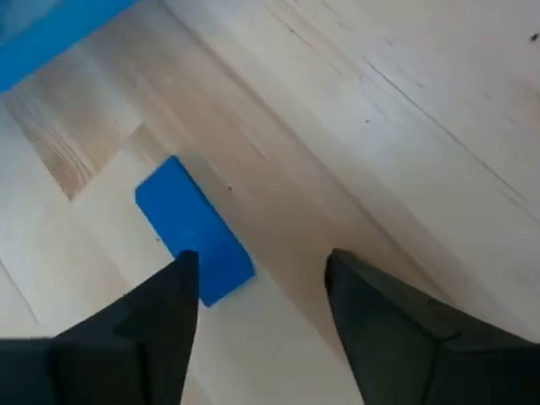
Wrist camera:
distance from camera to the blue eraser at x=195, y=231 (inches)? The blue eraser at x=195, y=231 has a depth from the camera of 4.7 inches.
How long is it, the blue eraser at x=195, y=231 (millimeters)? The length of the blue eraser at x=195, y=231 is about 49 millimeters.
